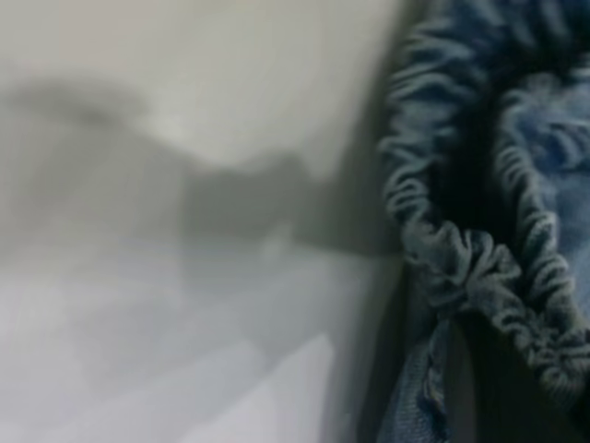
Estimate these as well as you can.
Calculate the distance from the surface at [465, 17] to the surface at [302, 170]. Answer in cm.
4.6
Please compare the surface at [155, 131] and the surface at [300, 264] and say which is nearer to the camera.
surface at [155, 131]
So how far is the surface at [111, 412] from the surface at [300, 264]? Answer in cm.
5.1
Distance of the surface at [302, 170] from the lens? Answer in cm.
12.2
So how far away from us is the surface at [78, 353] in this picture? Answer in cm.
9.9
Which is farther from the spot the photo was taken from, the surface at [111, 412] or the surface at [5, 104]?
surface at [111, 412]
How far into the scene is the surface at [465, 17], counting from the camera? Answer in cm.
11.9
